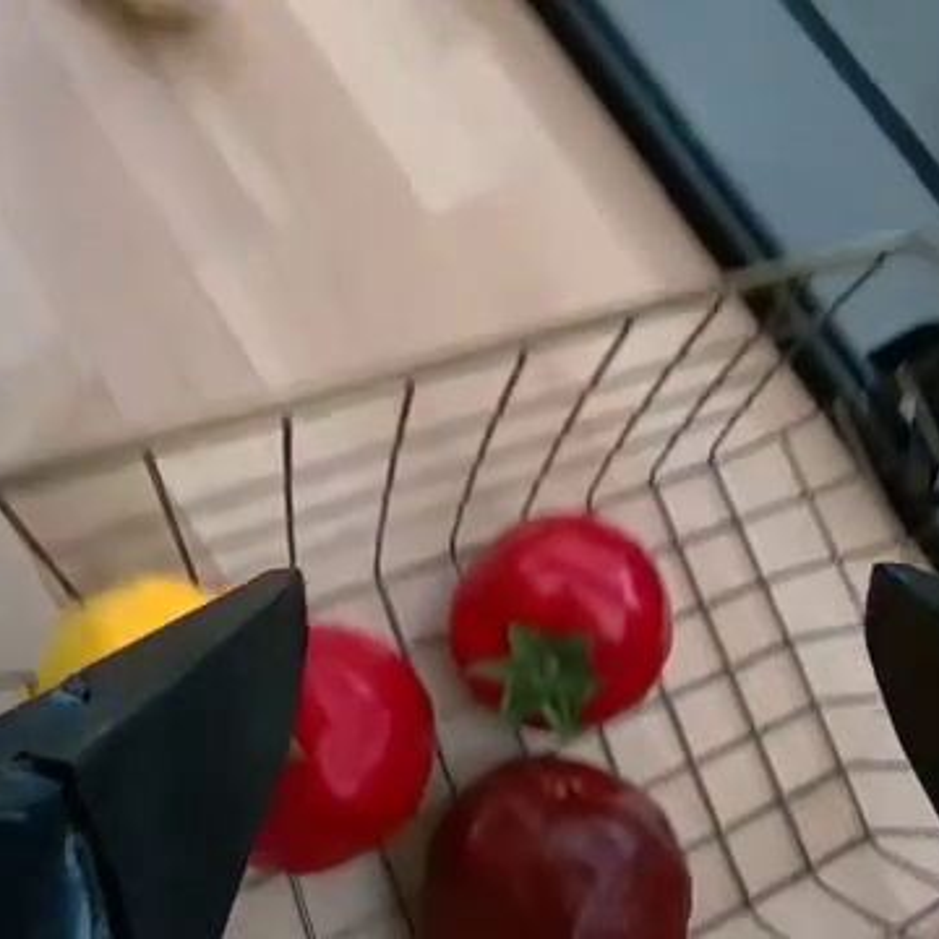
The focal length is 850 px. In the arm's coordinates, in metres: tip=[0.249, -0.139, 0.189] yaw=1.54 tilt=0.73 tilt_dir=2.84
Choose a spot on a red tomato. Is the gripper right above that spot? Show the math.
Red tomato: at (556, 614)
Spot straight below the gripper: (418, 696)
Offset right in the picture ≈ 0.041 m
Offset up in the picture ≈ 0.025 m
Picture right, in the arm's axes = (cos(yaw), sin(yaw)) = (cos(1.54), sin(1.54)) = (0.031, 1.000)
Picture up, in the arm's axes = (-sin(yaw), cos(yaw)) = (-1.000, 0.031)
Move = offset right × picture right + offset up × picture up = 0.041 × (0.031, 1.000) + 0.025 × (-1.000, 0.031) = (-0.024, 0.042) m
Goal = tip + move = (0.249, -0.139) + (-0.024, 0.042) = (0.225, -0.097) m
Length of the move = √((-0.024)² + 0.042²) = 0.048 m
Lined up (within 0.02 m)? 0.048 ≥ 0.02, so no
